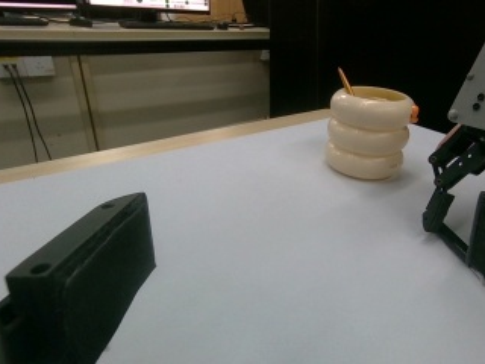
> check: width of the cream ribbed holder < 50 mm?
No.
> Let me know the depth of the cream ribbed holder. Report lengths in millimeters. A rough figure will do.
382
